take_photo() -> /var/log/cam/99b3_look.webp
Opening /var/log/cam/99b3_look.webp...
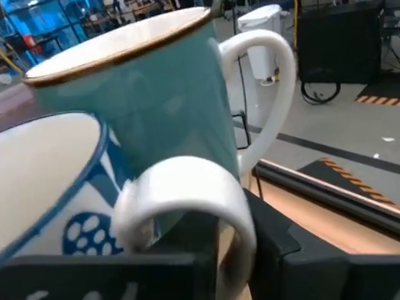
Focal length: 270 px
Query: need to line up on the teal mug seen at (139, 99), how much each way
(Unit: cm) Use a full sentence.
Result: Lining the jaws up with the teal mug seen at (139, 99) requires a translation of 3.6 centimeters to the left and 3.8 centimeters up.
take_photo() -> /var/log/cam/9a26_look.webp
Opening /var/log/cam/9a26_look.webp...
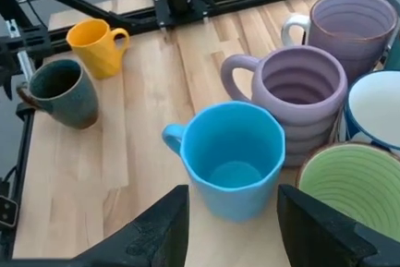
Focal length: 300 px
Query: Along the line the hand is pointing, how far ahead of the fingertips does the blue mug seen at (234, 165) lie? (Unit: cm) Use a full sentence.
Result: The blue mug seen at (234, 165) lies ahead of the gripper tips, along the gripper axis, by 20.8 centimeters.
